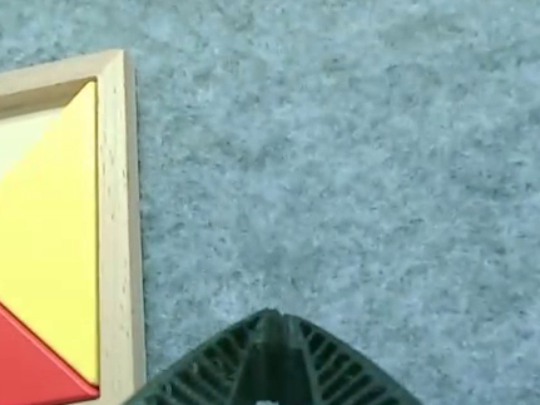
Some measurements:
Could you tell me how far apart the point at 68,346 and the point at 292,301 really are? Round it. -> 6 centimeters
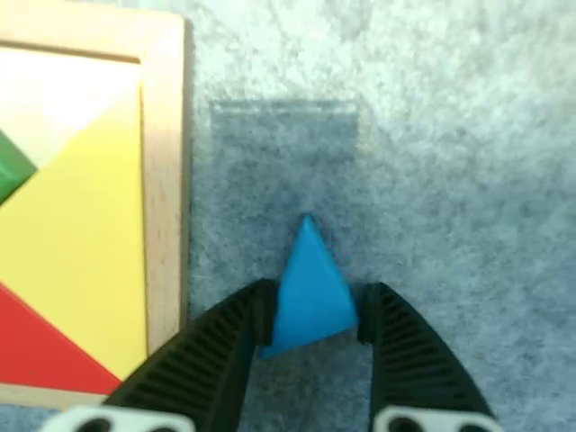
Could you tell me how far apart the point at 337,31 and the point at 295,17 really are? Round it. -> 1 centimeter
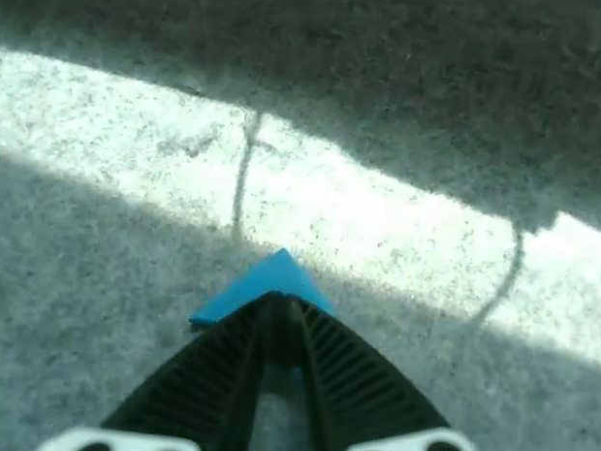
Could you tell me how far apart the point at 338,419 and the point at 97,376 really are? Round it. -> 7 centimeters
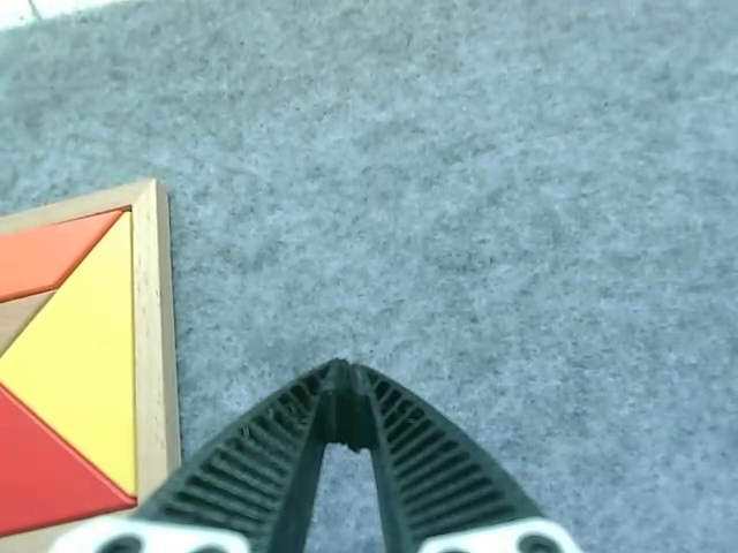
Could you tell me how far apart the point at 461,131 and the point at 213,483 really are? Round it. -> 14 centimeters
